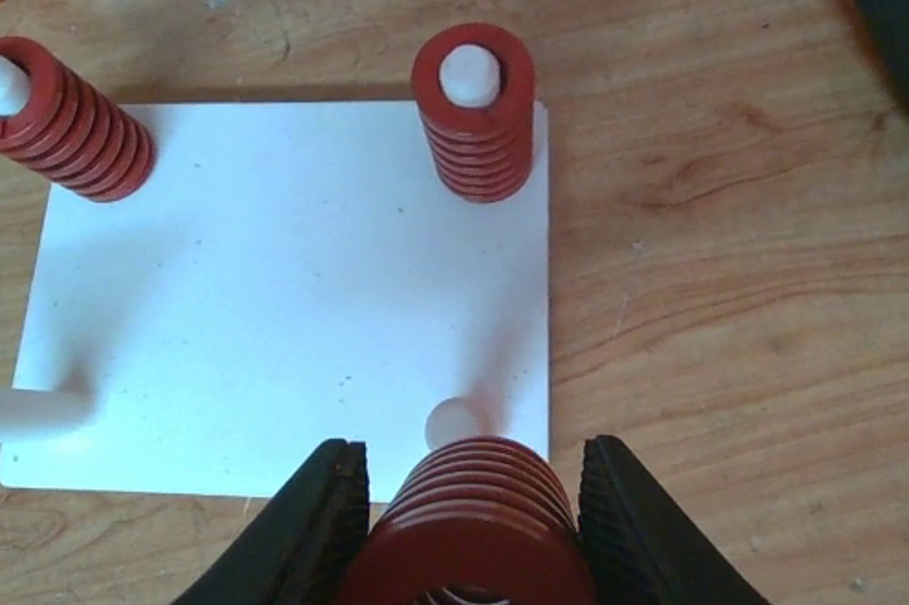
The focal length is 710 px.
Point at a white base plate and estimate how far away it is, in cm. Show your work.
Position in the image: (295, 289)
Edge pixels: (30, 302), (547, 302)
Size in the image = 547 − 30 = 517 px
Real size ≈ 15.8 cm
Depth = focal length × real size ÷ size in the image = 710 × 15.8 ÷ 517 = 21.7 cm
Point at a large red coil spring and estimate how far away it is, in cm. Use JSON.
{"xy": [469, 576], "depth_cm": 8.1}
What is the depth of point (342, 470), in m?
0.08
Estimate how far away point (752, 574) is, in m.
0.20
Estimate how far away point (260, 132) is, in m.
0.23
